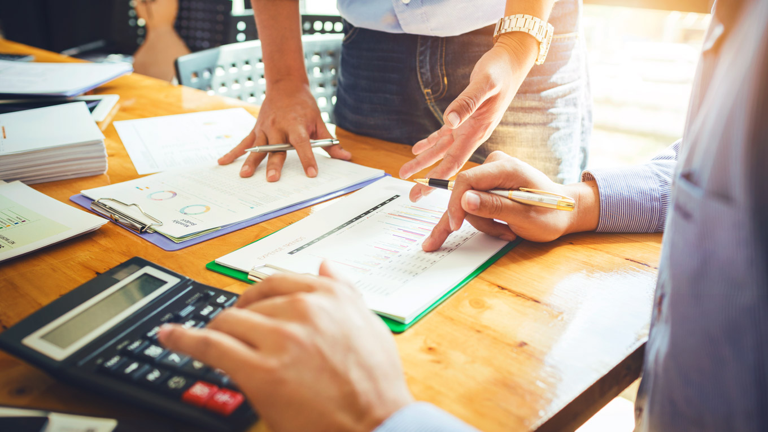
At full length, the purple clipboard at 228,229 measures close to 301 mm.
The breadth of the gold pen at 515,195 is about 9 mm.
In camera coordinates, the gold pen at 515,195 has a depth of 533 mm.
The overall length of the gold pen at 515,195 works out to 142 mm.
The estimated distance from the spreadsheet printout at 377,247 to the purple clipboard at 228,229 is 151 mm.
